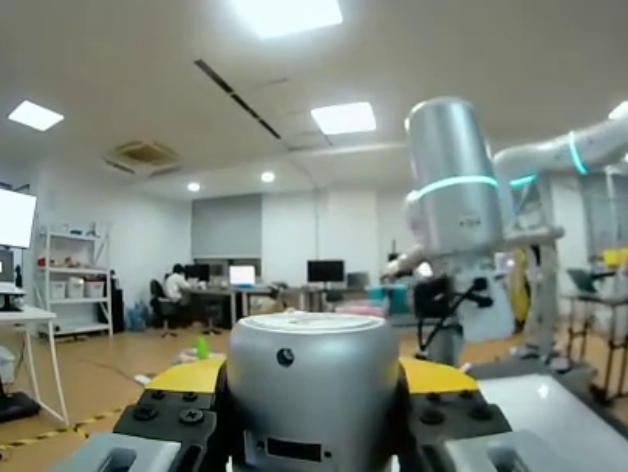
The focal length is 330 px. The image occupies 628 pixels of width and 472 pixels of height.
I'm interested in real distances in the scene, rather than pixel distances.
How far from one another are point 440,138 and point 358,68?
2515mm

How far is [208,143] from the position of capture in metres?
3.859

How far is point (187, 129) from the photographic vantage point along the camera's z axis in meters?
3.404

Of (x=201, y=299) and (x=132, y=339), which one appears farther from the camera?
(x=201, y=299)

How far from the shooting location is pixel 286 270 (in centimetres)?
521.1

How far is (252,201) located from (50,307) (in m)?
3.709

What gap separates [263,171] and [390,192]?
198.7 cm

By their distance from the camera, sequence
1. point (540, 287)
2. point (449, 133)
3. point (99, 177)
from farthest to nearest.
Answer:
point (99, 177), point (540, 287), point (449, 133)

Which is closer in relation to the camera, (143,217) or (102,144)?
(102,144)

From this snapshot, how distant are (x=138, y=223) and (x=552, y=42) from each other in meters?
6.072

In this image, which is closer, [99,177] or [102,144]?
[102,144]

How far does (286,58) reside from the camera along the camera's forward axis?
91.06 inches

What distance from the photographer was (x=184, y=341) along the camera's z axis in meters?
4.261

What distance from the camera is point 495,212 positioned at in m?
0.322

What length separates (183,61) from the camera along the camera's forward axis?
220.1cm

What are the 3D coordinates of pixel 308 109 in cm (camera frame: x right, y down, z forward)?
(-5.8, -129.5, 318.0)

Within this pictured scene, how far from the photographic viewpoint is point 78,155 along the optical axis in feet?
12.210

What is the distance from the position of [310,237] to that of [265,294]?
45.12 inches

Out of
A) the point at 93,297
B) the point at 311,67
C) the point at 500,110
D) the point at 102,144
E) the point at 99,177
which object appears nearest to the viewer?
the point at 311,67

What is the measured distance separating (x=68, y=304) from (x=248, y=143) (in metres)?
3.473

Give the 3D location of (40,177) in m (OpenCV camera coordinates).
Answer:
(-3.920, -0.780, 3.434)

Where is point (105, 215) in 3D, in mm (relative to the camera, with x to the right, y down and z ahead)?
(-3321, -283, 4478)

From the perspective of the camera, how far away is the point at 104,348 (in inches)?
129.78
